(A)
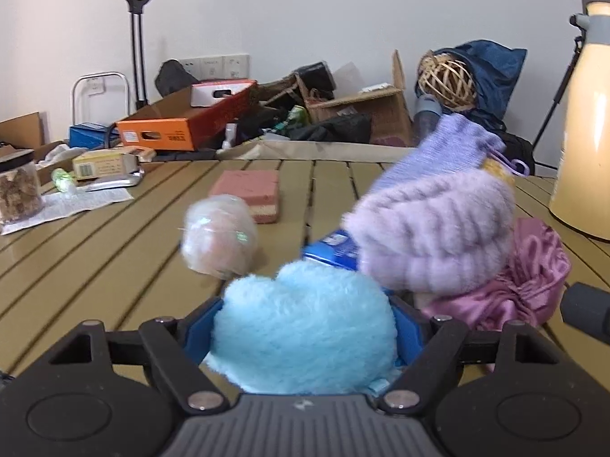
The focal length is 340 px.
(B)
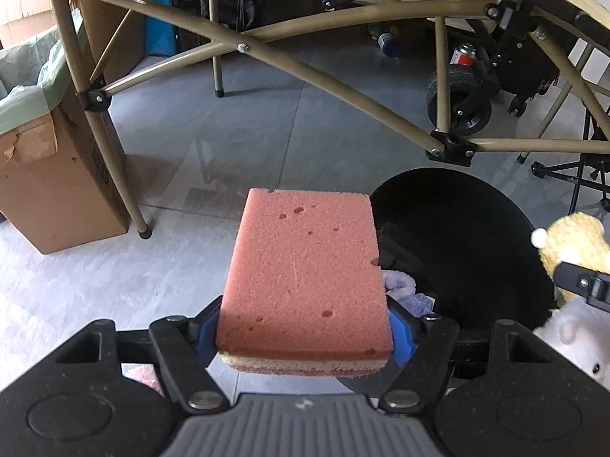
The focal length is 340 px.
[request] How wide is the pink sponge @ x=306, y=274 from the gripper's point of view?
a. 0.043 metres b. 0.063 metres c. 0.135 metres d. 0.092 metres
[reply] b.
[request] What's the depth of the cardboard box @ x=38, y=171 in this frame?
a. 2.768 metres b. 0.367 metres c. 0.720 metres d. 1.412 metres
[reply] b.
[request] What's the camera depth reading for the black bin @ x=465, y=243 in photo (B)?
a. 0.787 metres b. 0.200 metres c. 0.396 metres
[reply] c.
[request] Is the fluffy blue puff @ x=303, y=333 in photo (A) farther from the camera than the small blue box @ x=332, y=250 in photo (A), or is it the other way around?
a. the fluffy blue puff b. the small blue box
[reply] b.
